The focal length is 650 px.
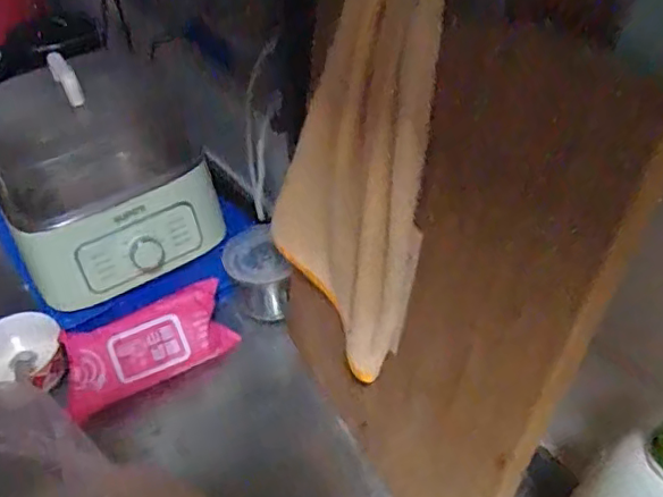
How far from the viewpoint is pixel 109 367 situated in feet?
2.313

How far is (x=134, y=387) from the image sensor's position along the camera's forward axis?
2.403ft

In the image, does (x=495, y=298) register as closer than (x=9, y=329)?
Yes

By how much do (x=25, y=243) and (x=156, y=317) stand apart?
0.543ft

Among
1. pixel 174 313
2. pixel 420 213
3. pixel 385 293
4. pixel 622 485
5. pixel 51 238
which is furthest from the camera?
pixel 174 313

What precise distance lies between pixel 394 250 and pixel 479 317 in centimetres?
9.1

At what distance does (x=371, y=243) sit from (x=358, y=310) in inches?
3.15

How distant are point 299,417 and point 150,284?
23.0 centimetres

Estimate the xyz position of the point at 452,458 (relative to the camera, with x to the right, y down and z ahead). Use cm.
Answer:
(9.6, 16.8, 53.0)

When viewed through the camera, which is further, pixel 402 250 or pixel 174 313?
pixel 174 313

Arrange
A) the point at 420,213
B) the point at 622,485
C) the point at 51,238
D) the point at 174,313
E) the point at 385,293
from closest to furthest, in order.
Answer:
the point at 622,485
the point at 420,213
the point at 385,293
the point at 51,238
the point at 174,313

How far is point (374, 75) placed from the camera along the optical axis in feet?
1.536

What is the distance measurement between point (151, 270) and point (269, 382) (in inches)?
8.01

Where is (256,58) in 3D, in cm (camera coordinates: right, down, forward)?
(-9.3, -23.3, 79.7)

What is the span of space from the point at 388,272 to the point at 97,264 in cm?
34.6

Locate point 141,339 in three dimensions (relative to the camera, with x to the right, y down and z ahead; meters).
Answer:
(-0.213, 0.102, 0.719)

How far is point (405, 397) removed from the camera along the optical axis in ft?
1.895

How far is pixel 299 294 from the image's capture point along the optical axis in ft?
2.604

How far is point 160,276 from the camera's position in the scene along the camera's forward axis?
2.442 feet

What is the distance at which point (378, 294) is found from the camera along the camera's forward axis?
56.3 cm

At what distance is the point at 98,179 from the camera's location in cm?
92.4

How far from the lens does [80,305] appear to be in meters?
0.728

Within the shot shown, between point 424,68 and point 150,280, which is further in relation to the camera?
point 150,280
